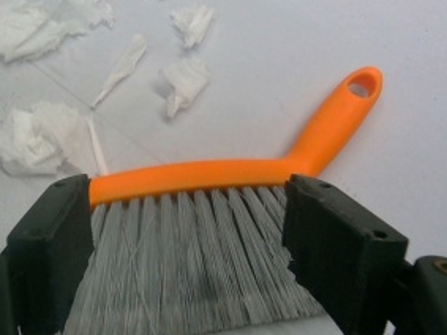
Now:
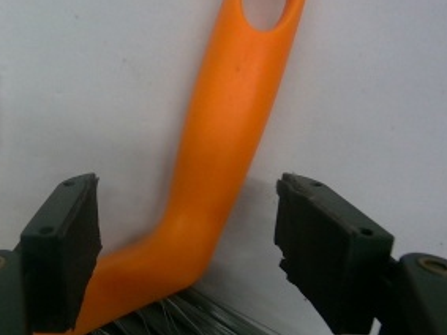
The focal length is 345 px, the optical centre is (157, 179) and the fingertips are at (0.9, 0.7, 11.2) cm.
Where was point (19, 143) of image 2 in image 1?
[209, 110]
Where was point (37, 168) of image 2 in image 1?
[214, 123]
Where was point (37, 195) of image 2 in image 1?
[208, 134]
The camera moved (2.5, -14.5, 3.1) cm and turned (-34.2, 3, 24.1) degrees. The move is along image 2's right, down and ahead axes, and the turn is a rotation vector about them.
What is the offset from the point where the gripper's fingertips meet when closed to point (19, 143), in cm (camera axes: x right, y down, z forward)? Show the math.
Same point in image 1: (209, 110)
Lens distortion: small
Corrected for the turn = (209, 110) rotated by (34.2, -3, -24.1) degrees = (106, -184)
Parallax in y = -184 - 143 = -327 px
Pixels from centre = -184 - 179 = -363 px
Depth = (focal length * move down - pixels from centre * move ahead) / parallax = (345 * (-14.5) - (-363) * 3.1) / (-327) = (-5002.5 - (-1125.3)) / (-327) = -3877.2 / (-327) = 11.9 cm
Right of the camera = (x - centre x) * depth / focal length = (19 - 157) * 11.9 / 345 = -4.8 cm
Down from the camera = (y - centre y) * depth / focal length = (143 - 179) * 11.9 / 345 = -1.2 cm
From the fingertips = (right, down, depth) - fingertips = (-4.8, -1.2, 11.9) - (0.9, 0.7, 11.2) = (-5.7, -1.9, 0.7) cm
Is that point where the fingertips would close? no
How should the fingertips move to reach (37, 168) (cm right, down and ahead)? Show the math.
Same point in image 1: (214, 123)
Lens distortion: small
Corrected for the turn = (214, 123) rotated by (34.2, -3, -24.1) degrees = (121, -164)
Parallax in y = -164 - 168 = -332 px
Pixels from centre = -164 - 179 = -343 px
Depth = (focal length * move down - pixels from centre * move ahead) / parallax = (345 * (-14.5) - (-343) * 3.1) / (-332) = (-5002.5 - (-1063.3)) / (-332) = -3939.2 / (-332) = 11.9 cm
Right of the camera = (x - centre x) * depth / focal length = (37 - 157) * 11.9 / 345 = -4.1 cm
Down from the camera = (y - centre y) * depth / focal length = (168 - 179) * 11.9 / 345 = -0.4 cm
From the fingertips = (right, down, depth) - fingertips = (-4.1, -0.4, 11.9) - (0.9, 0.7, 11.2) = (-5.0, -1.1, 0.7) cm
Is that point where the fingertips would close? no
